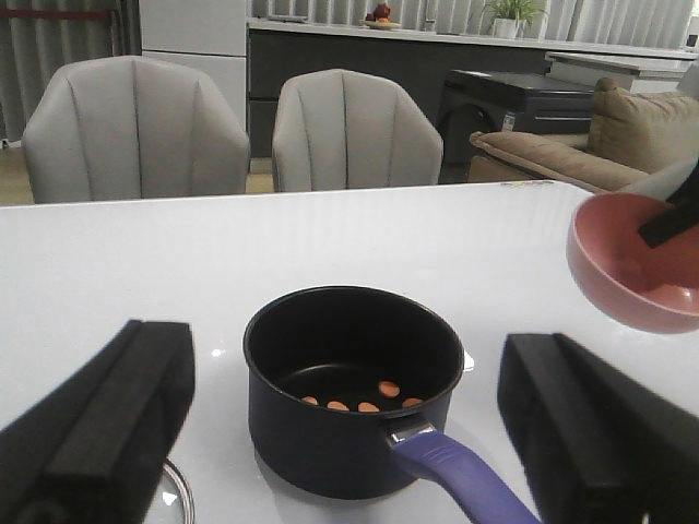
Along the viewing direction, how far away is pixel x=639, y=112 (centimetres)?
179.5

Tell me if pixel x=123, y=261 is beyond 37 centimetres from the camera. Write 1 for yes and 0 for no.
1

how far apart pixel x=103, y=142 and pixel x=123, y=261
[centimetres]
66.2

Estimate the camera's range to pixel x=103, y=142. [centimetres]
122.8

